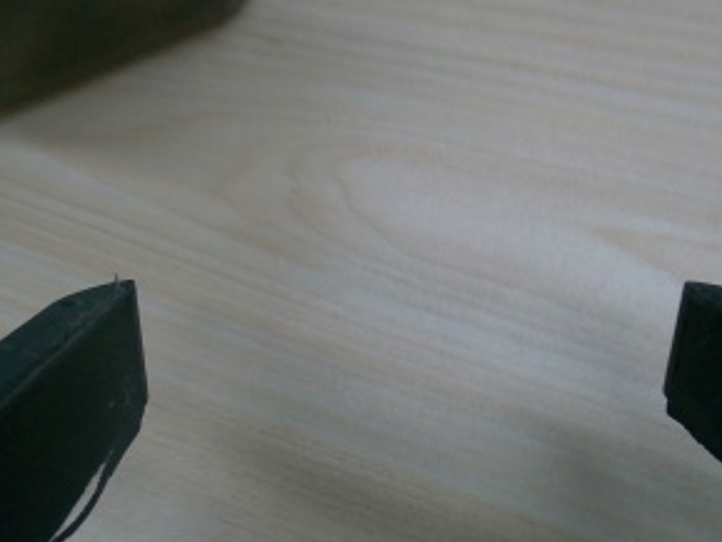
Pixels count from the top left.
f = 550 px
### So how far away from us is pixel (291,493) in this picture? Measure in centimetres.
11.2 centimetres

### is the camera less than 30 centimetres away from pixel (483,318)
yes

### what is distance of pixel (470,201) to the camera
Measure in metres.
0.141 metres

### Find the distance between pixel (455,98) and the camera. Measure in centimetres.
15.7 centimetres

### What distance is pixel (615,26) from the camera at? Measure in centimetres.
16.7 centimetres

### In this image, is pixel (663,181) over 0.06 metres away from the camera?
yes

